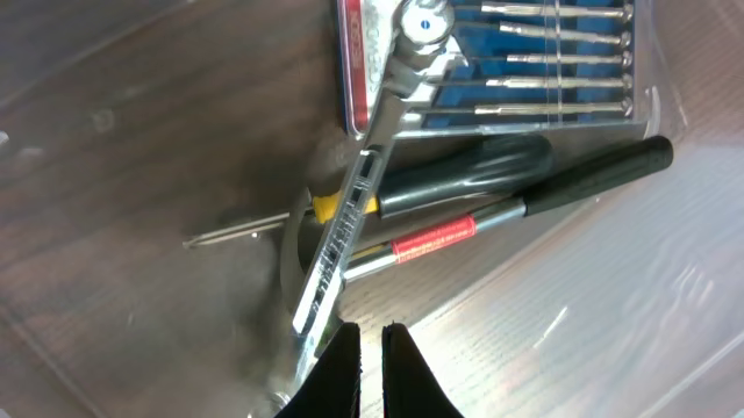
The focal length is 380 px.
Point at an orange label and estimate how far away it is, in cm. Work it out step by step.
Position in the image: (435, 238)
Endpoints: (394, 252), (475, 225)
Size in the image = √((475 - 394)² + (252 - 225)²) = 85 px
True size ≈ 3.5 cm
Depth = focal length · true size / size in the image = 380 · 3.5 / 85 = 15.6 cm
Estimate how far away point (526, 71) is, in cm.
15.6
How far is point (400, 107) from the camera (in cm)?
13.7
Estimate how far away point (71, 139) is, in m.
0.133
